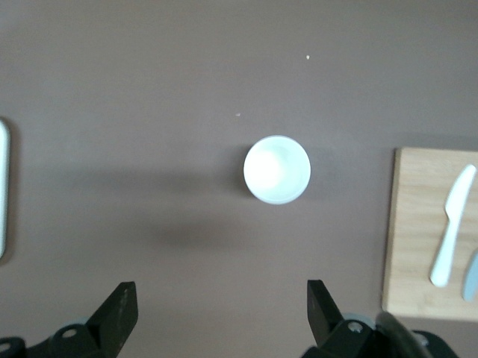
What distance along the pointing axis separates the jaws from the white knife near x=460, y=189? No need to be exact.
23 cm
Operator question: how far should I jog the arm left/right and up/down to center on the white knife near x=460, y=189? No need to be exact.
32 cm to the right; 2 cm up
